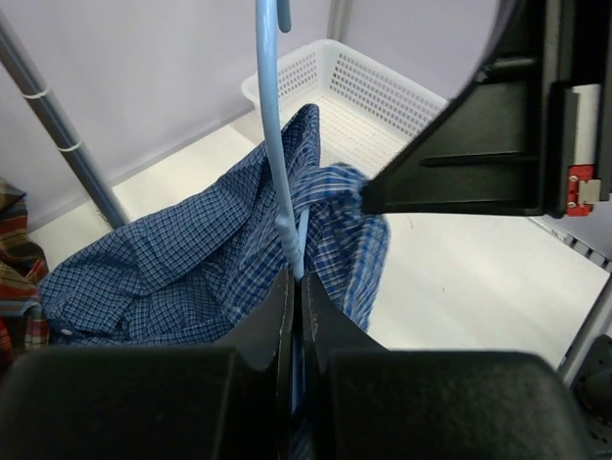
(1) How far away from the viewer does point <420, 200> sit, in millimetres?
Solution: 184 millimetres.
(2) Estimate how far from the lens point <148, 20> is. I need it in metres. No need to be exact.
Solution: 0.55 metres.
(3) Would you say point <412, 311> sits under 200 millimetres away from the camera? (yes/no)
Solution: No.
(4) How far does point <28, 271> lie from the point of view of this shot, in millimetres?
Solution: 528 millimetres.
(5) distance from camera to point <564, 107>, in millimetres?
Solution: 139 millimetres.
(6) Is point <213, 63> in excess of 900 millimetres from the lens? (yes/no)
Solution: No.
